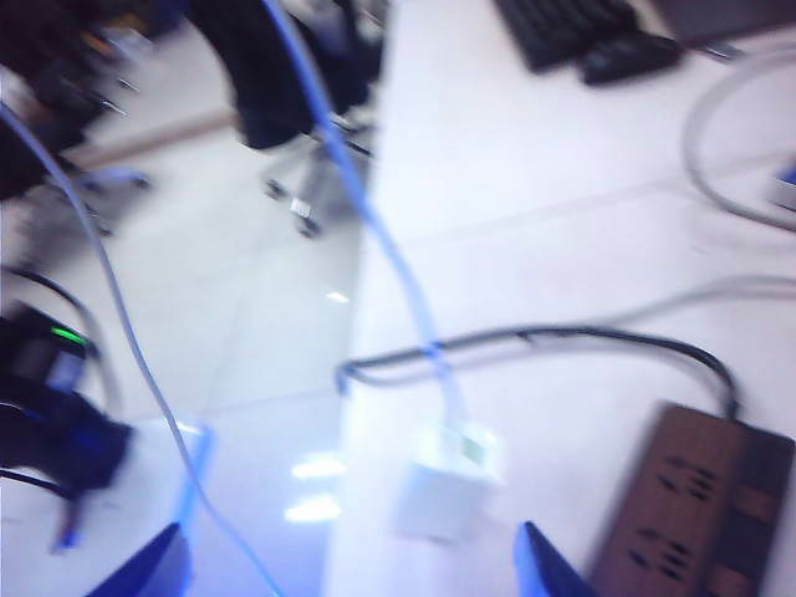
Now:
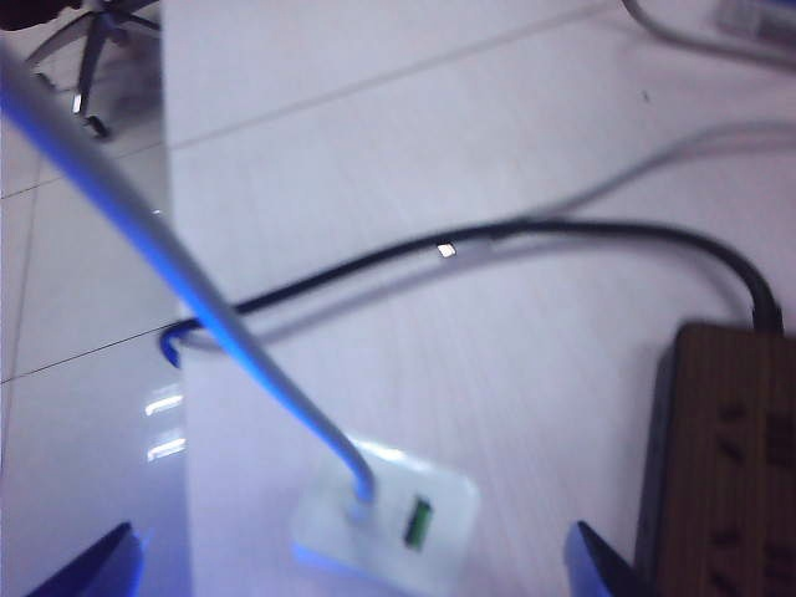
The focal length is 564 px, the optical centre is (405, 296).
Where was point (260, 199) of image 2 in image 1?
[414, 293]
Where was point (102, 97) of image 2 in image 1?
[321, 205]
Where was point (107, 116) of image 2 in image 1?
[321, 219]
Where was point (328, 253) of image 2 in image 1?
[450, 333]
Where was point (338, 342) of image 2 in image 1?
[445, 390]
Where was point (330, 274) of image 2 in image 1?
[446, 345]
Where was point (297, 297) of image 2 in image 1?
[425, 358]
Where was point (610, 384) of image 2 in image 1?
[618, 443]
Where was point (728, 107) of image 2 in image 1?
[761, 264]
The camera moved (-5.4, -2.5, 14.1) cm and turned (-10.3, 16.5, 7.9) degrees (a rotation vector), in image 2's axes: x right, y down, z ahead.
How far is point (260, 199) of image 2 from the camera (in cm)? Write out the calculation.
In image 1: (414, 293)
Lens distortion: small
Without the rotation = (414, 293) rotated by (10.3, -16.5, -7.9) degrees = (239, 198)
Disparity in x = 239 - 260 = -21 px
Pixels from centre = 239 - 405 = -166 px
Depth = (focal length · move right - pixels from centre · move ahead) / disparity = (564 · (-5.4) - (-166) · 14.1) / (-21) = (-3045.6 - (-2340.6)) / (-21) = -705 / (-21) = 33.6 cm
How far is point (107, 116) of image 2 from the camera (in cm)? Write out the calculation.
In image 1: (321, 219)
Lens distortion: small
Without the rotation = (321, 219) rotated by (10.3, -16.5, -7.9) degrees = (115, 125)
Disparity in y = 125 - 116 = 9 px, too small to triangulate
Estimated depth ≈ 153.0 cm
